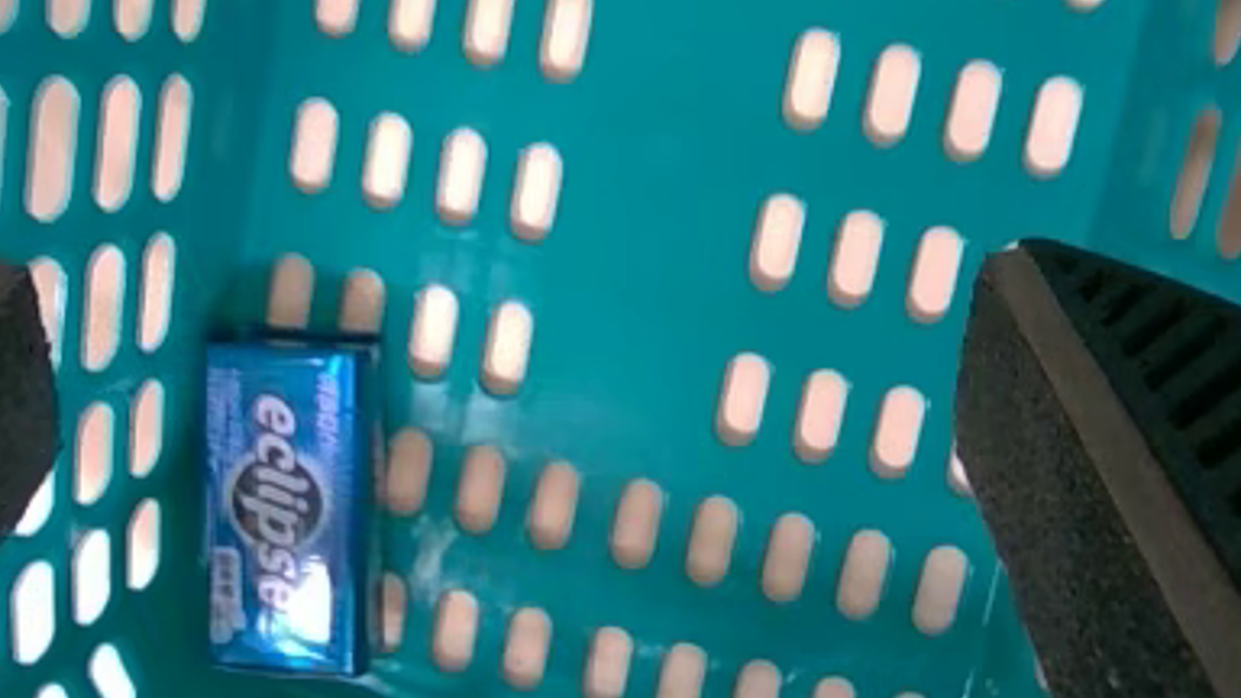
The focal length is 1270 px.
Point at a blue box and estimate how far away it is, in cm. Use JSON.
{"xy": [289, 508], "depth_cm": 28.4}
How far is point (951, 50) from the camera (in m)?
0.279
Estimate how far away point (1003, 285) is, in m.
0.112
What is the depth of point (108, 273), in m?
0.251
